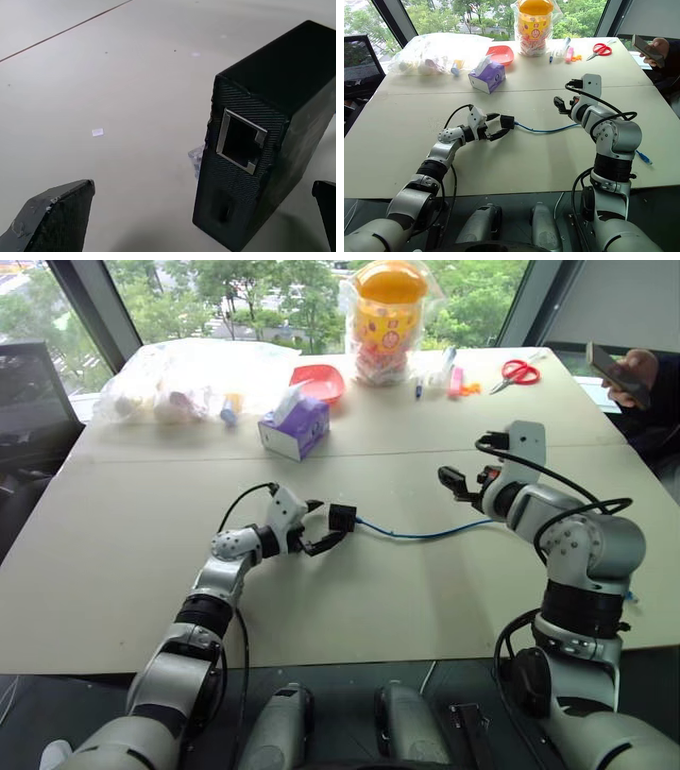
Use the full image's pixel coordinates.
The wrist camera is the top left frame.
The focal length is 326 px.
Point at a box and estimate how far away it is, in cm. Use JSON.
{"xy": [281, 123], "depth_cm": 7.1}
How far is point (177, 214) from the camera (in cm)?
11.6
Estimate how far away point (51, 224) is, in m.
0.07
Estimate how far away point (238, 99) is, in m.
0.08
